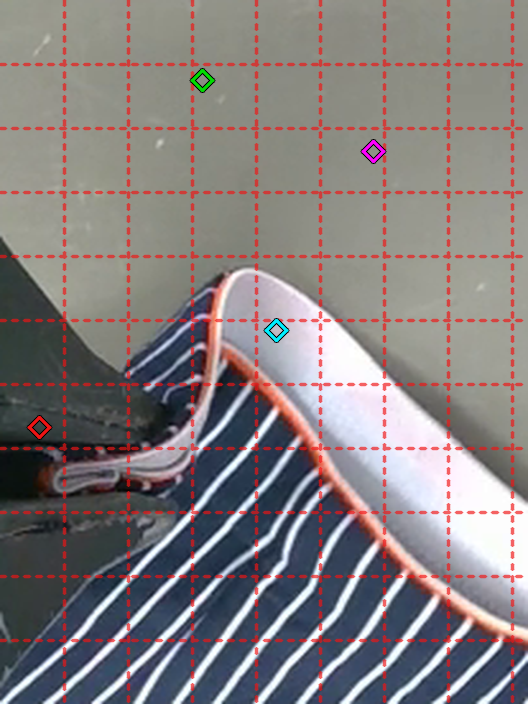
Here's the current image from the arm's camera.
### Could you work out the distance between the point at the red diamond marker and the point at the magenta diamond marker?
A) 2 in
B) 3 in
B

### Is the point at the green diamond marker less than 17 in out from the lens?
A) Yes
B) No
A

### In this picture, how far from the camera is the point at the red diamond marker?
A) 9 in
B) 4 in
B

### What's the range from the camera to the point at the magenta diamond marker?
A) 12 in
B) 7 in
B

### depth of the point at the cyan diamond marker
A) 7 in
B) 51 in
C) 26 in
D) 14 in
A

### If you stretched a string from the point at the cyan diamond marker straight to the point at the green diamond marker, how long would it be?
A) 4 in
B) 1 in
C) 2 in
C

